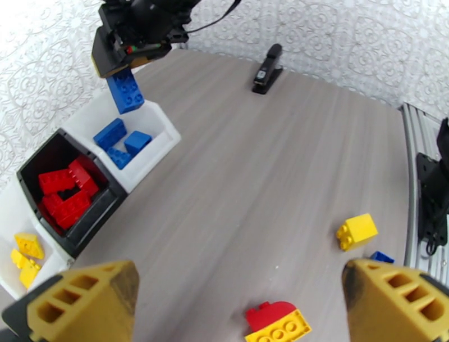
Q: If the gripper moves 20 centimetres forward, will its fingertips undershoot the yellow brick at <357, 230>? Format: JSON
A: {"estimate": false}
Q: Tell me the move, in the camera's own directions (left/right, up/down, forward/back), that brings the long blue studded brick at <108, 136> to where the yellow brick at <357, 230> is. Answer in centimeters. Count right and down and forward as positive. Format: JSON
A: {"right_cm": 36.5, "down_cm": 12.6, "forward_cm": -11.4}
